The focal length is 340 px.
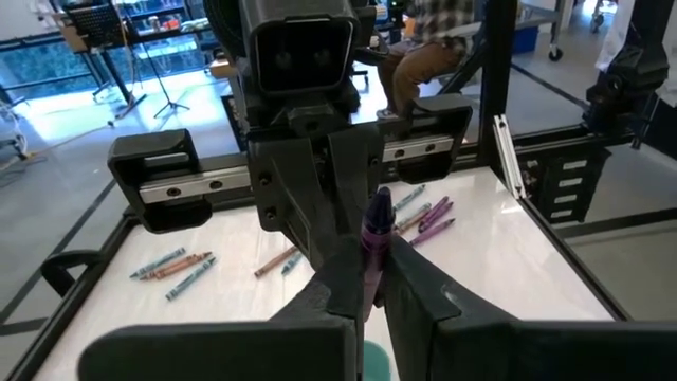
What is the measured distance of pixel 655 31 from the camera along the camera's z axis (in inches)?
24.88

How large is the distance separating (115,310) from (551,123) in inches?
122.54

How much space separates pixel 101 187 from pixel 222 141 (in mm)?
1000

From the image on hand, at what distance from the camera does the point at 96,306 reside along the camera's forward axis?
1.740ft

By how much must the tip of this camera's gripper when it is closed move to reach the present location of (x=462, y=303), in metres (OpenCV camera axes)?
(0.013, 0.001, -0.045)

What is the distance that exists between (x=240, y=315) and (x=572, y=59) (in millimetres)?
4654

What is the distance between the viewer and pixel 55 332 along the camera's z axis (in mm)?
488

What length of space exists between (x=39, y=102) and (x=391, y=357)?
544.0 centimetres

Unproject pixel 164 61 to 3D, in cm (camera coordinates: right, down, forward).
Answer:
(-218.3, -163.4, 419.1)

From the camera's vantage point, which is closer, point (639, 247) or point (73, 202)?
point (639, 247)

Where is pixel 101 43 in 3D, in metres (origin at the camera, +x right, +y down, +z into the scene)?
(-2.673, -1.672, 3.764)

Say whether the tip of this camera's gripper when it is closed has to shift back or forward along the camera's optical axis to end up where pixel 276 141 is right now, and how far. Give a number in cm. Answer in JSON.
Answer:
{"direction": "forward", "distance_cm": 5.9}

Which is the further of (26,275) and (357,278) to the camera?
(26,275)

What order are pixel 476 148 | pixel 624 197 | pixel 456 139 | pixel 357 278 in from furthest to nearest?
pixel 624 197 → pixel 476 148 → pixel 456 139 → pixel 357 278

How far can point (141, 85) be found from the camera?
4298 mm

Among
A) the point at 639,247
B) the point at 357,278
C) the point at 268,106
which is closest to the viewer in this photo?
the point at 357,278

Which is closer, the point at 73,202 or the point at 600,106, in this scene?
the point at 600,106

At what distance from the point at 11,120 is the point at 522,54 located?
5.938 metres

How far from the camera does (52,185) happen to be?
281.0cm

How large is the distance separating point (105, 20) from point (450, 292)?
191.18 inches

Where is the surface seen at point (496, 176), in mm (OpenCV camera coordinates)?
(303, -35, 666)

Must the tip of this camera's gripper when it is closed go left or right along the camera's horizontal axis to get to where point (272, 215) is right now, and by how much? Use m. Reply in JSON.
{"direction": "left", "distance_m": 0.048}

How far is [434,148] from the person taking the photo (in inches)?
8.61

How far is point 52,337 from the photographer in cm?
48.2

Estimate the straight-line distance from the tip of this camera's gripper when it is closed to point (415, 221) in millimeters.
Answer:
484

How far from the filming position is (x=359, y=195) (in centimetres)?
16.0

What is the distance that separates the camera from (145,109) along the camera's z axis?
4040 millimetres
